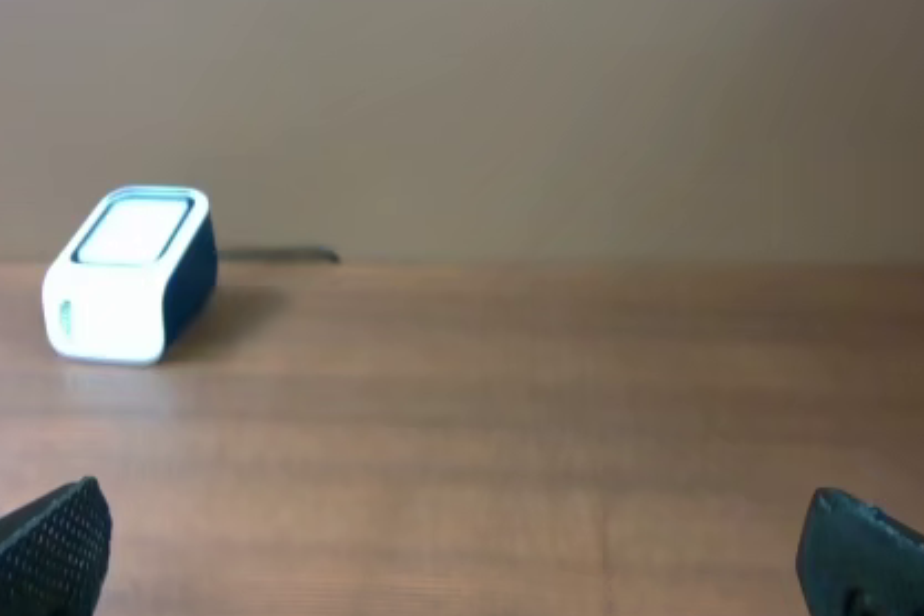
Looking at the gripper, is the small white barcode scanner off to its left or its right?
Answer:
Left.
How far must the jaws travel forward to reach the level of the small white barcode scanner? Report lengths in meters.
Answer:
0.355 m.
